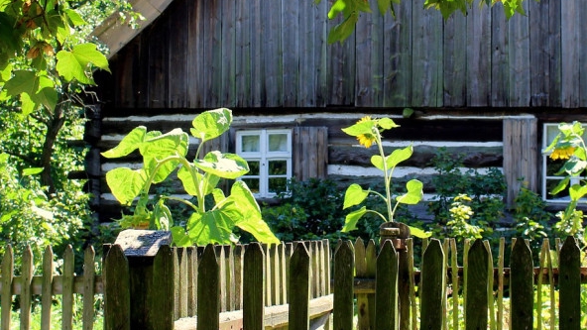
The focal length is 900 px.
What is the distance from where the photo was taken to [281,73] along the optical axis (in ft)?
36.9

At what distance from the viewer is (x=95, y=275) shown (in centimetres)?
561

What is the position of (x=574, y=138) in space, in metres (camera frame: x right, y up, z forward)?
(2.24, 0.21, 7.00)

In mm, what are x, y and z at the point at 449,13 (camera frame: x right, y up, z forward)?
(645, 627, 3646)

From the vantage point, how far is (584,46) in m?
10.5

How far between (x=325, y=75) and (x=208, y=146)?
5.83 ft

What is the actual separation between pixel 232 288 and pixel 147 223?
6.98 feet

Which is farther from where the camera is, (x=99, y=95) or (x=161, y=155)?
(x=99, y=95)

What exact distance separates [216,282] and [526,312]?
103cm

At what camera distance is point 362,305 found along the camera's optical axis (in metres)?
5.16

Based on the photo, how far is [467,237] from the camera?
7368mm

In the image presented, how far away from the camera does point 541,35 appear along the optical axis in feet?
34.7

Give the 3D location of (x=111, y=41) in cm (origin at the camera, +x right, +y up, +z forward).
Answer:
(-215, 148, 1083)

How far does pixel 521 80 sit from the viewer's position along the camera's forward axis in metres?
10.7

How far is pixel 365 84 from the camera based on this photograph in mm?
11057

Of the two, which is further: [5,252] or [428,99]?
[428,99]

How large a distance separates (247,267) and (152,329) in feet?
1.21

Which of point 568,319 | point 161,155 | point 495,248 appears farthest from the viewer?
point 495,248

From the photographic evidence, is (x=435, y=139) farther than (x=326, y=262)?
Yes

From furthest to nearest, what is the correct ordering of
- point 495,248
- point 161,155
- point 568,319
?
point 495,248
point 161,155
point 568,319

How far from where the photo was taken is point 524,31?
419 inches

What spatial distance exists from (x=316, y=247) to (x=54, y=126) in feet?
28.2

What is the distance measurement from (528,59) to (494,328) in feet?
17.2
